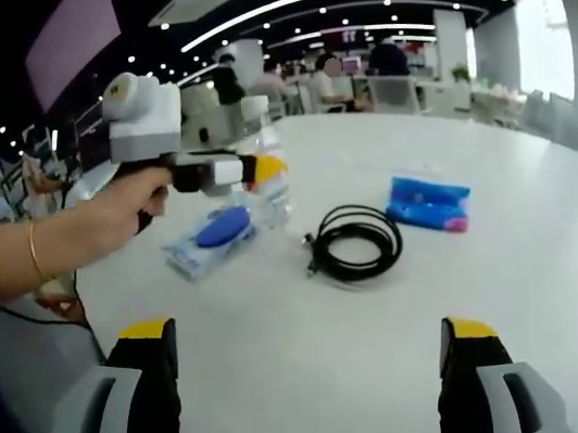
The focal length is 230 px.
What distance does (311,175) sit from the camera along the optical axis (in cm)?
49.0

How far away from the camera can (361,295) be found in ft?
0.746

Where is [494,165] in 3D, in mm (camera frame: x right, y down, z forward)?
(489, -128, 378)

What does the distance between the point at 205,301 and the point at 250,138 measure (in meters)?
0.205

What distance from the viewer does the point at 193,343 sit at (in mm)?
215

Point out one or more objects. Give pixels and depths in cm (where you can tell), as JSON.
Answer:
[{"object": "blue pouch", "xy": [427, 203], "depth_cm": 30.1}, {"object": "white counter", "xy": [563, 291]}, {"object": "coiled black cable", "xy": [359, 240]}, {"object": "blue-and-clear packet", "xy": [211, 240]}]

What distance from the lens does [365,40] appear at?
87.34 inches

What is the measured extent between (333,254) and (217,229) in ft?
0.644

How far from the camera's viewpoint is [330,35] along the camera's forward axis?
7.604 ft

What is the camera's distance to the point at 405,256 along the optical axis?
0.254 meters

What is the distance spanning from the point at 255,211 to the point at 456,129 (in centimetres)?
76.8

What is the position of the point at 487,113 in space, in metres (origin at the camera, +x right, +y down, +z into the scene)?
(2.633, -1.436, 2.002)

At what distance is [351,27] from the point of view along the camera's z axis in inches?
85.03

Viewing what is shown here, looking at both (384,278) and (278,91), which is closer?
(384,278)

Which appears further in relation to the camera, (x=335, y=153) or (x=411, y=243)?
(x=335, y=153)

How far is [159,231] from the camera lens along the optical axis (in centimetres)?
44.0

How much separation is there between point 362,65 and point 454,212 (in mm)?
3072
